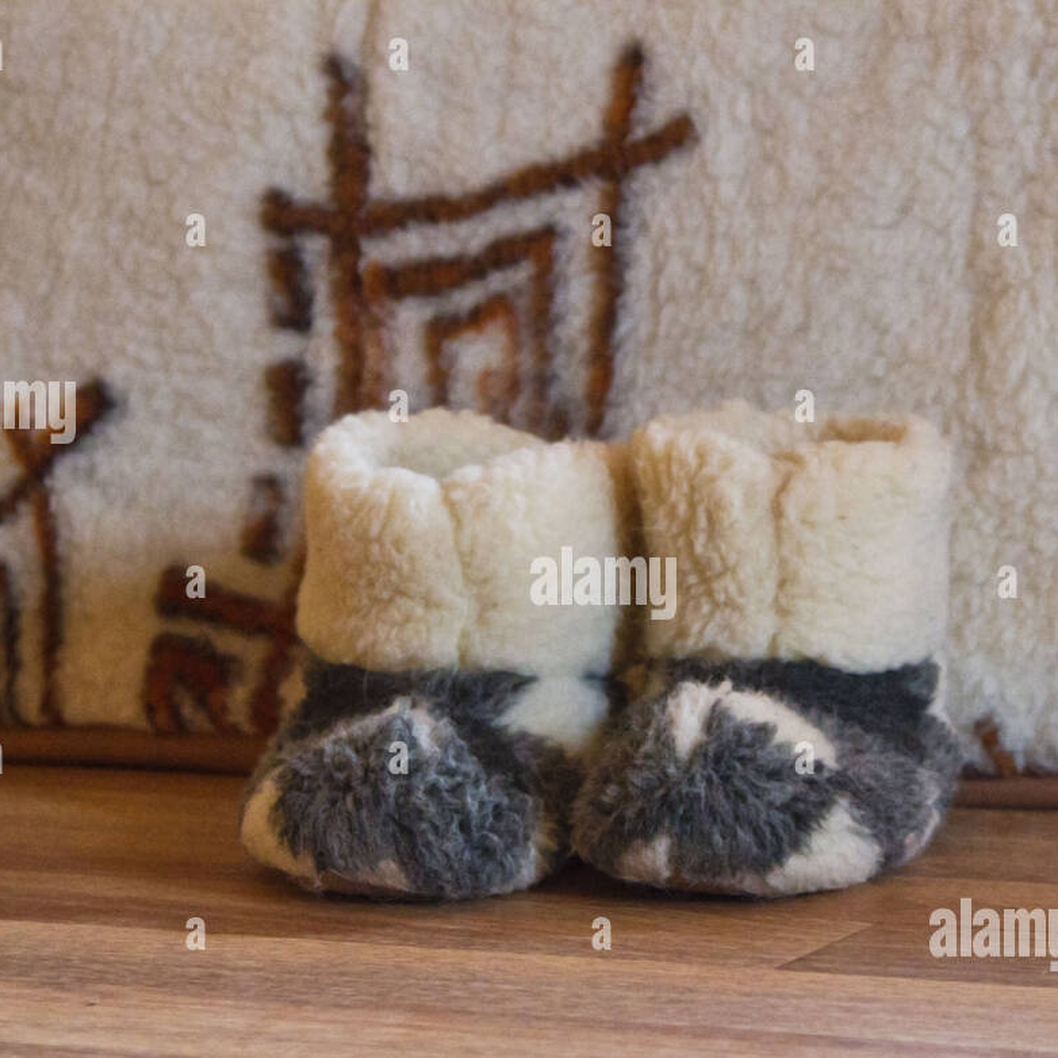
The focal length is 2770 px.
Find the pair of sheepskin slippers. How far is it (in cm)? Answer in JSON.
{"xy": [613, 659], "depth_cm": 75.4}
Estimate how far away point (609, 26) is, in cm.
83.4
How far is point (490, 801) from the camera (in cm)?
69.7
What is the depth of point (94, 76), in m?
0.872
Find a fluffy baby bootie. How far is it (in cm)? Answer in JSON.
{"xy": [781, 660], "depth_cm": 72.6}
